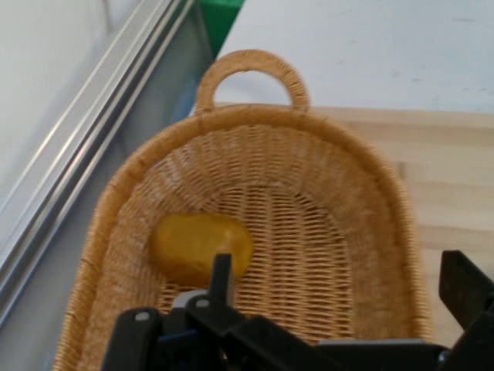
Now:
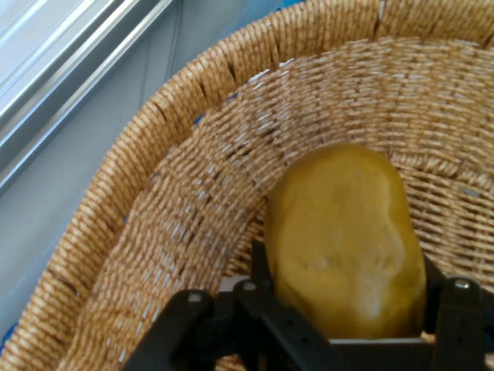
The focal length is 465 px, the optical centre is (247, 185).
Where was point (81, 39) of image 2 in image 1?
[64, 171]
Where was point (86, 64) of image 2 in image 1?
[70, 185]
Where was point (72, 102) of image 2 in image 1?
[66, 209]
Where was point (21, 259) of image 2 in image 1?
[48, 330]
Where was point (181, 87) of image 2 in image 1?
[121, 175]
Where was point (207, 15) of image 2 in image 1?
[142, 137]
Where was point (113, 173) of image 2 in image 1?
[99, 217]
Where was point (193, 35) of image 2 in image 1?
[135, 152]
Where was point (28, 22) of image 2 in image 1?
[31, 169]
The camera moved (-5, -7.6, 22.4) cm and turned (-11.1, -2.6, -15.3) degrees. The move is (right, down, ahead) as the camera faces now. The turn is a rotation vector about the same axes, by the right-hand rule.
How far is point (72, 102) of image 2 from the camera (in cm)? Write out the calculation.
Same point in image 1: (66, 209)
Lens distortion: small
Without the rotation = (66, 209) rotated by (11.1, 2.6, 15.3) degrees = (99, 74)
Parallax in y = 74 - 102 = -28 px
Pixels from centre = 74 - 185 = -111 px
Depth = (focal length * move down - pixels from centre * move ahead) / parallax = (465 * (-7.6) - (-111) * 22.4) / (-28) = (-3534 - (-2486.4)) / (-28) = -1047.6 / (-28) = 37.4 cm
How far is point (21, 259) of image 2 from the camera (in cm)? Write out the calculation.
Same point in image 1: (48, 330)
Lens distortion: small
Without the rotation = (48, 330) rotated by (11.1, 2.6, 15.3) degrees = (60, 184)
Parallax in y = 184 - 259 = -75 px
Pixels from centre = 184 - 185 = -1 px
Depth = (focal length * move down - pixels from centre * move ahead) / parallax = (465 * (-7.6) - (-1) * 22.4) / (-75) = (-3534 - (-22.4)) / (-75) = -3511.6 / (-75) = 46.8 cm
